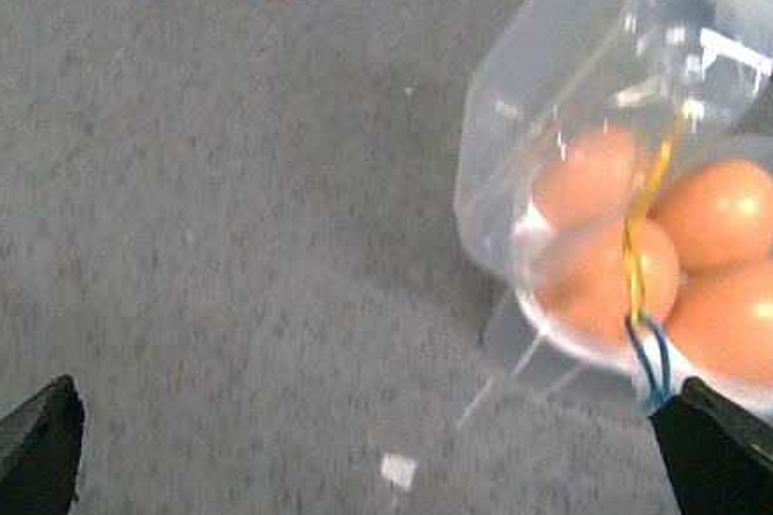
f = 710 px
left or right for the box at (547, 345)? right
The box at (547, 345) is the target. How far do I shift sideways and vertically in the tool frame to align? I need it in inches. right: 2.6in, down: 2.5in
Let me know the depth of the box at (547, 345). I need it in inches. 8.6in
